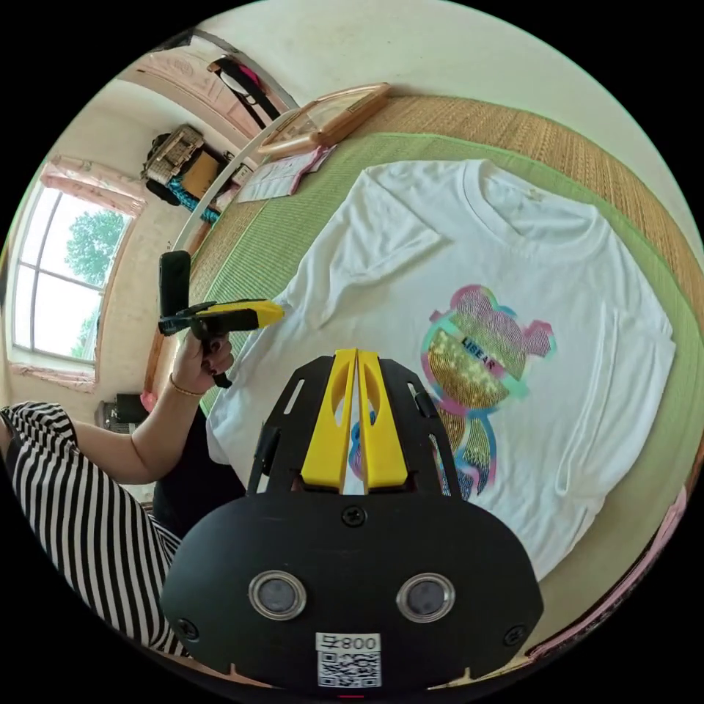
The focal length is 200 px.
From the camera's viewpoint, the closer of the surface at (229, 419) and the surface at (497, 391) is the surface at (497, 391).
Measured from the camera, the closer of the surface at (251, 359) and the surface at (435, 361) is the surface at (435, 361).
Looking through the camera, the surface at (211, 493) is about 300 millimetres away.
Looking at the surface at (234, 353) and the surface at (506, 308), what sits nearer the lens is the surface at (506, 308).
